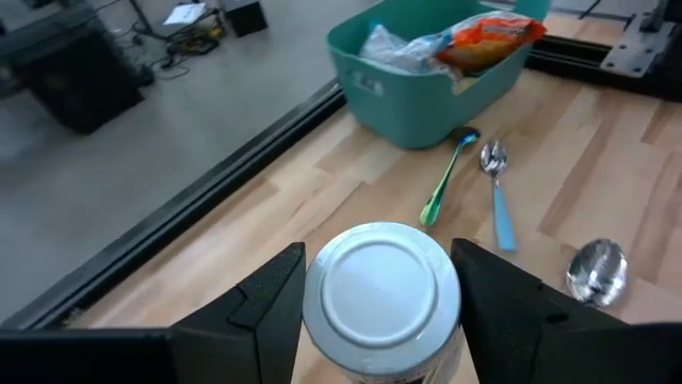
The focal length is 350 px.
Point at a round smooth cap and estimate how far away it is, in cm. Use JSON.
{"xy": [380, 290], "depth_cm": 9.1}
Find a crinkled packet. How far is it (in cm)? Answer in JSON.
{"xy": [485, 37], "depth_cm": 39.9}
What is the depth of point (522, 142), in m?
0.426
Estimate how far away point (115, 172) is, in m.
1.966
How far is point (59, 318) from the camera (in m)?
0.346
